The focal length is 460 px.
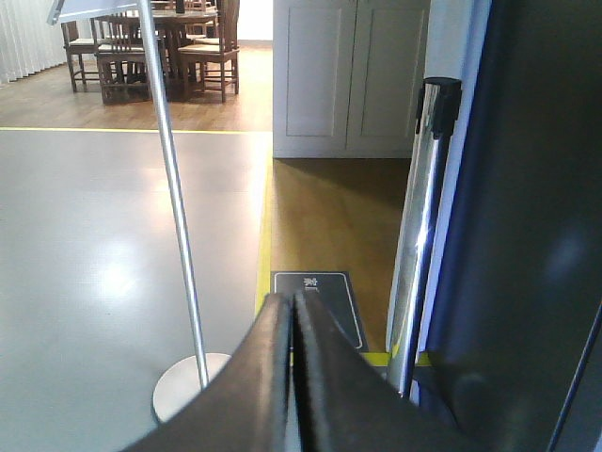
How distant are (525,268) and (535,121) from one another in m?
0.26

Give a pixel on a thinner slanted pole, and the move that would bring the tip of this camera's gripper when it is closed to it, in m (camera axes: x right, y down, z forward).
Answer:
(175,198), offset (-0.239, -0.046, 0.843)

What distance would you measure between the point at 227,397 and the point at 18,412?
1409 mm

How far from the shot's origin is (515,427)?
87.2cm

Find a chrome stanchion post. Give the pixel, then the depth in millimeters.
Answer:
(419, 236), 948 millimeters

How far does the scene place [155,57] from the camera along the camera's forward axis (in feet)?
2.74

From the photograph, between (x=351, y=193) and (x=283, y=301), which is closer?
(x=283, y=301)

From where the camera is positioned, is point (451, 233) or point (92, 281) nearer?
point (451, 233)

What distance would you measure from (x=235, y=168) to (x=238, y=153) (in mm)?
242

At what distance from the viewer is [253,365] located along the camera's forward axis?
81 millimetres

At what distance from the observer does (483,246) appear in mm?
993

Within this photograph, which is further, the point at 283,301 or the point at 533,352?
the point at 533,352

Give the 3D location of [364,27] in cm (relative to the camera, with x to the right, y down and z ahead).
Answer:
(41.5, -99.9, 261.5)

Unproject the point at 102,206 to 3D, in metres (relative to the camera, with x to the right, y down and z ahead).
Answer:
(-0.920, 0.004, 2.287)

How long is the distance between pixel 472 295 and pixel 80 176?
228.2cm

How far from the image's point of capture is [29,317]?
5.039ft

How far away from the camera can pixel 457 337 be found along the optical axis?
44.82 inches

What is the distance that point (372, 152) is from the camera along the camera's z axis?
2929 millimetres

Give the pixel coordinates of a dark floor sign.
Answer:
[321, 300]

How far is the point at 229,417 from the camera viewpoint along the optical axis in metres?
0.07
